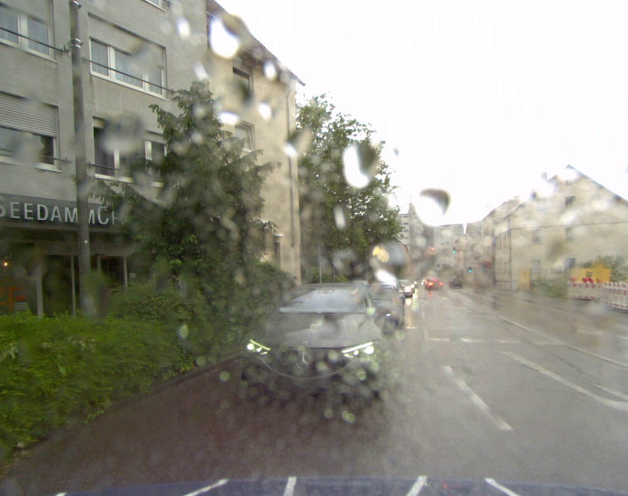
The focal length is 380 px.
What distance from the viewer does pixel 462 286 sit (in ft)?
182

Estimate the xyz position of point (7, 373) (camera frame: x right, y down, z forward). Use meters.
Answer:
(-2.88, 1.17, 3.36)

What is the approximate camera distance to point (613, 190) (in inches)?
1452

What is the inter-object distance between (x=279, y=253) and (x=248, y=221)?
10194 mm

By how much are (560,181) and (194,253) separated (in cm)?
4039

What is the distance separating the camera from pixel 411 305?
23.9 meters

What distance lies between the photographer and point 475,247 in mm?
65237

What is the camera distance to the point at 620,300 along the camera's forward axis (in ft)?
62.0

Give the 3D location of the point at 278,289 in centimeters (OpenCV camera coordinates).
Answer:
(-112, 131, 1174)

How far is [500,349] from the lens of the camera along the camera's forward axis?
913 cm

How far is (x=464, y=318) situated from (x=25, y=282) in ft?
51.8

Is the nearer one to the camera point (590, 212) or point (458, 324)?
point (458, 324)

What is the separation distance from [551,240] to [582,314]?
1640cm

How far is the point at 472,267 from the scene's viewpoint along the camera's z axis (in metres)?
62.5

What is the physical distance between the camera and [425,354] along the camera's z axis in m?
8.50

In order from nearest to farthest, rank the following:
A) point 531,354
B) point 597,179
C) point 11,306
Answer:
point 531,354
point 11,306
point 597,179

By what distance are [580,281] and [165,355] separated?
28.0 metres

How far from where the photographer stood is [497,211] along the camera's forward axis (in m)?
48.2

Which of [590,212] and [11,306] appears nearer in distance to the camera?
[11,306]

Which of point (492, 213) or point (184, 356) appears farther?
point (492, 213)

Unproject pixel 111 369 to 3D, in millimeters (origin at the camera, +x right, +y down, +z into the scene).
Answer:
(-2517, 1502, 4521)

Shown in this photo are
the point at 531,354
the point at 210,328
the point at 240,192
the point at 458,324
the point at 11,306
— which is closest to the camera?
the point at 210,328

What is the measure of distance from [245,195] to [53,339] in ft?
16.3
